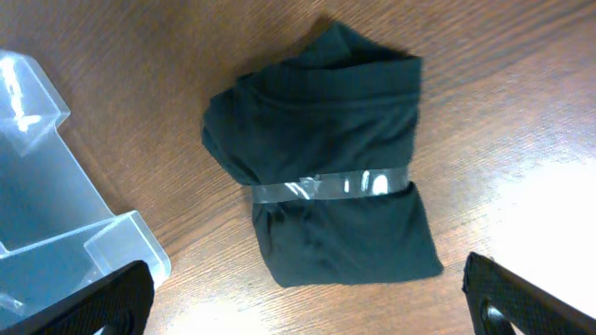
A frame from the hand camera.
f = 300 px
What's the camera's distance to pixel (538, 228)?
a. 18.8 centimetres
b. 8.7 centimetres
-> a
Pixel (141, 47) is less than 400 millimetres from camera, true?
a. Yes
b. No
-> a
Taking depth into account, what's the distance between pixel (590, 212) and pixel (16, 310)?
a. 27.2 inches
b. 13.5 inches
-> b
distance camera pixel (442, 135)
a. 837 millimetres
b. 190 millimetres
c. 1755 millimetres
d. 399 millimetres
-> b
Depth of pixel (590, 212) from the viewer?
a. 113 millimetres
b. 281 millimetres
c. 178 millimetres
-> c
